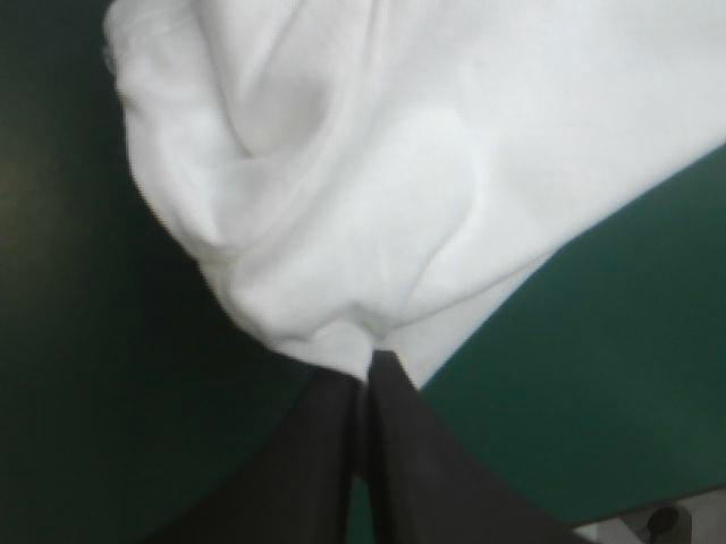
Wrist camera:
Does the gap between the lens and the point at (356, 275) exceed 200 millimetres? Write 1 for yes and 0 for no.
0

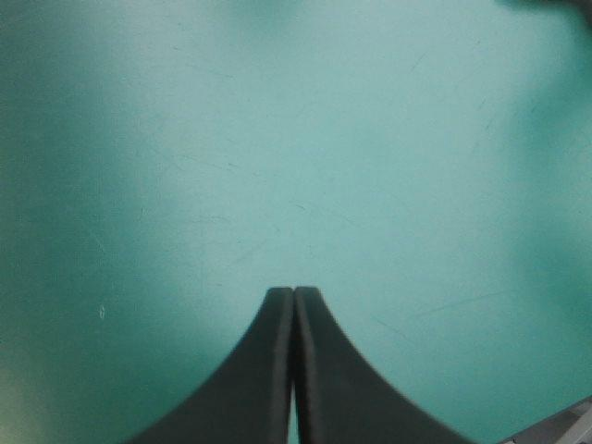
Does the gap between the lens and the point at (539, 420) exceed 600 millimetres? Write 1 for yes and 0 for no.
0

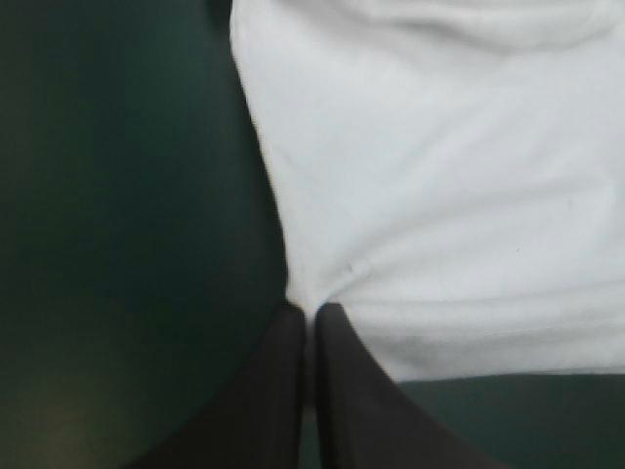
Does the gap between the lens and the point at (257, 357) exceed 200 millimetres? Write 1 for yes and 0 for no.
0

